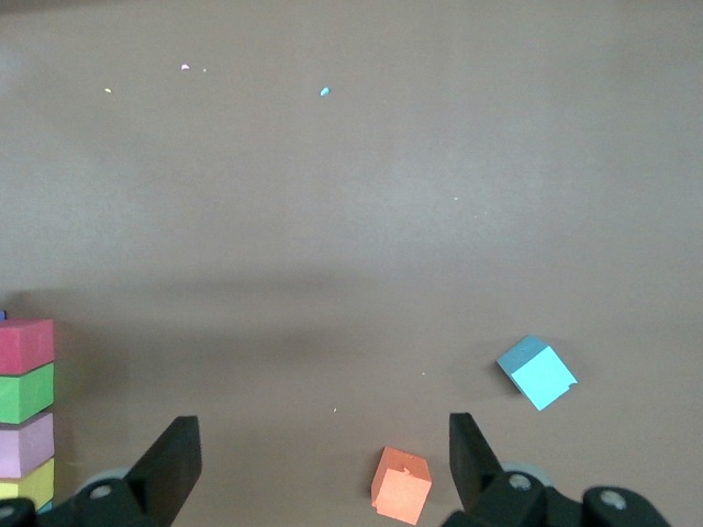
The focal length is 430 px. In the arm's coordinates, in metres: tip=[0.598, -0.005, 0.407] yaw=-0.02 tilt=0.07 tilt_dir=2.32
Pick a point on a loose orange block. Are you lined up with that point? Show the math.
Loose orange block: pixel (402, 485)
Where the gripper would land: (358, 290)
Error right in the image ≈ 0.055 m
Error up in the image ≈ -0.242 m
Image right, in the arm's axes = (cos(yaw), sin(yaw)) = (cos(-0.02), sin(-0.02)) = (1.000, -0.020)
Image up, in the arm's axes = (-sin(yaw), cos(yaw)) = (0.020, 1.000)
Move = error right × image right + error up × image up = 0.055 × (1.000, -0.020) + (-0.242) × (0.020, 1.000) = (0.050, -0.243) m
Goal = tip + move = (0.598, -0.005) + (0.050, -0.243) = (0.648, -0.248) m
Distance to move = √(0.050² + (-0.243)²) = 0.248 m
Lined up (within 0.02 m)? 0.248 ≥ 0.02, so no
